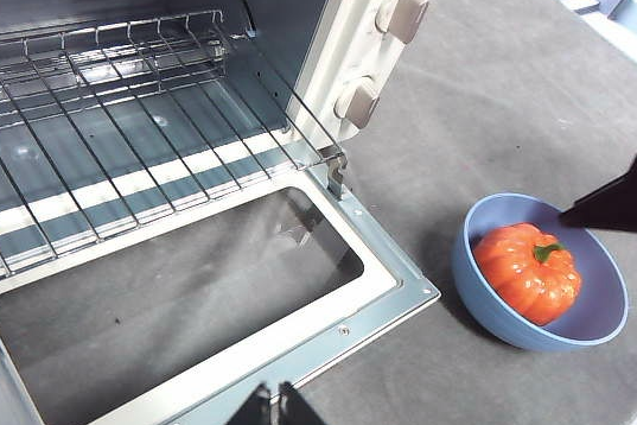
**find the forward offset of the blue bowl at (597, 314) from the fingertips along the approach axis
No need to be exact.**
Looks like 0.26 meters.

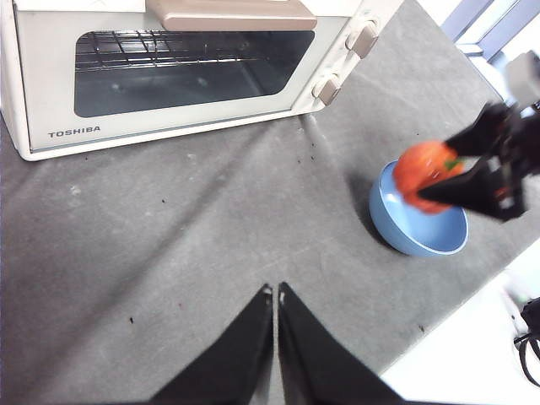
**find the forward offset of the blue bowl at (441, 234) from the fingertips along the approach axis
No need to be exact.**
Looks like 0.34 meters.

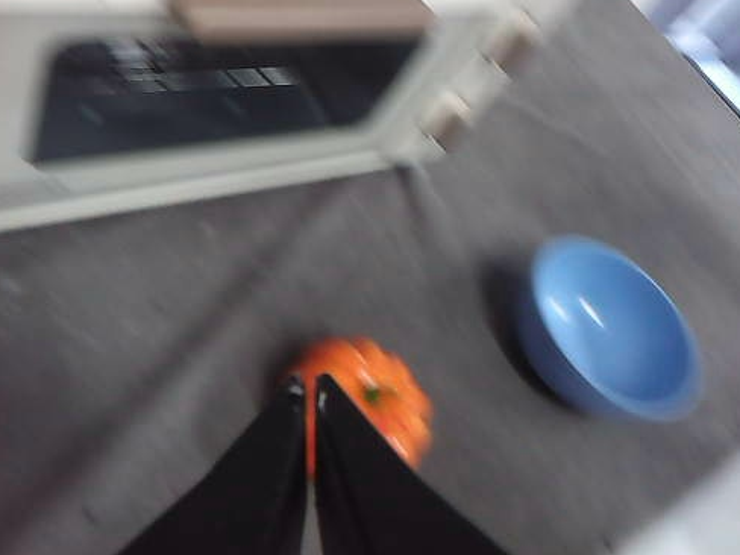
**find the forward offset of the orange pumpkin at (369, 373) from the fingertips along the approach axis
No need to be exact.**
Looks like 0.21 meters.

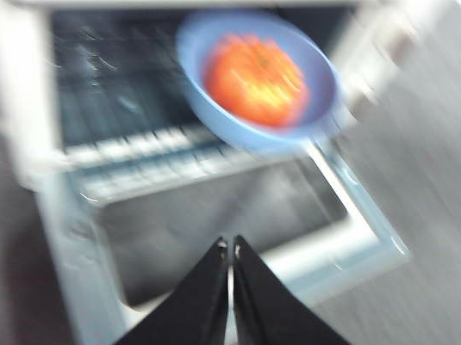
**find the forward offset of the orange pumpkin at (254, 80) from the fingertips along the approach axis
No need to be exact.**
Looks like 0.20 meters.

